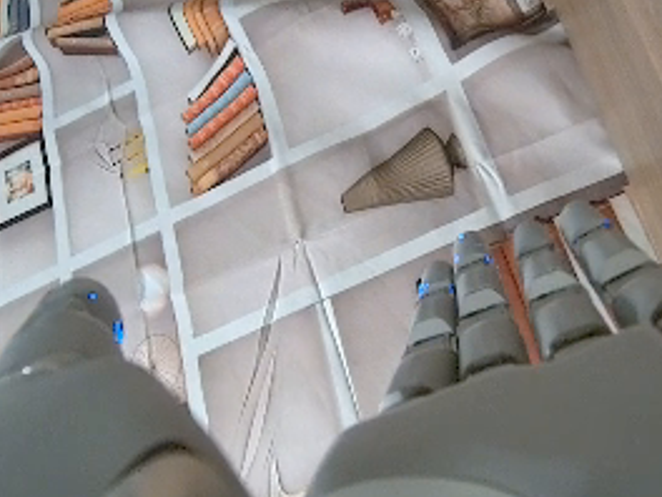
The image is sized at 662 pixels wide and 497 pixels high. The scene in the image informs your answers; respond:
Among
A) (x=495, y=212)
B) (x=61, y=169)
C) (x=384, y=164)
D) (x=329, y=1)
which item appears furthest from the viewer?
(x=61, y=169)

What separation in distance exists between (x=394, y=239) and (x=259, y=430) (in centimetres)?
21.5

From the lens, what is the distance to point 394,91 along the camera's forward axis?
0.603 meters

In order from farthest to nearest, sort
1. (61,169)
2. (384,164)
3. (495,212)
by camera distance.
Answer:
(61,169), (384,164), (495,212)

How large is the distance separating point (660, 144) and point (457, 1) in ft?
1.025

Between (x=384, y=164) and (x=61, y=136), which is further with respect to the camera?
(x=61, y=136)

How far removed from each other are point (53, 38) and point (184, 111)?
263 millimetres

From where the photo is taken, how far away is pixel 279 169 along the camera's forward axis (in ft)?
2.095

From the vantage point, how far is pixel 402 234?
1.825ft

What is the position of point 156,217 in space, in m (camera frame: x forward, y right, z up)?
(0.689, -0.195, 0.034)

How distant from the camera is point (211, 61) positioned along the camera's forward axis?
2.355 feet

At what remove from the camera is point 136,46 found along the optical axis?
77.5cm

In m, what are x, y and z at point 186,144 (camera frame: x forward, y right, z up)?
(0.706, -0.166, 0.116)

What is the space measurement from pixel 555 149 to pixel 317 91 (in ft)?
0.907

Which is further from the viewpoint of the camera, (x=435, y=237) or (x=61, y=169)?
(x=61, y=169)

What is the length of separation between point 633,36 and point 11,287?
28.65 inches

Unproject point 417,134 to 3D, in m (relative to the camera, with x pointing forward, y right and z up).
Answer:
(0.579, 0.095, 0.111)

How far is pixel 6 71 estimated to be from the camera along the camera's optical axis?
0.878 m

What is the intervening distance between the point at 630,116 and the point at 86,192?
63.0 cm

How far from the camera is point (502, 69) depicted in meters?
0.553

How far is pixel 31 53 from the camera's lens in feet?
2.838

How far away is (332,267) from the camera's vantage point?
0.577 metres
